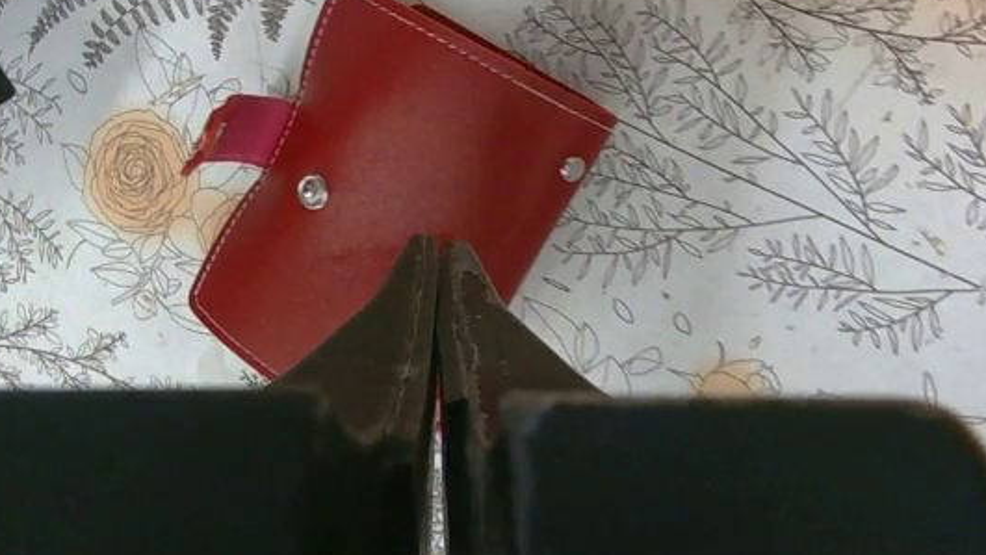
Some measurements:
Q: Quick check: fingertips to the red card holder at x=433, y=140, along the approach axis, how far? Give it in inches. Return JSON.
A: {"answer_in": 1.9}
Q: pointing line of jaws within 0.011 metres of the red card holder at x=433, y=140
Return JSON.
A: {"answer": false}
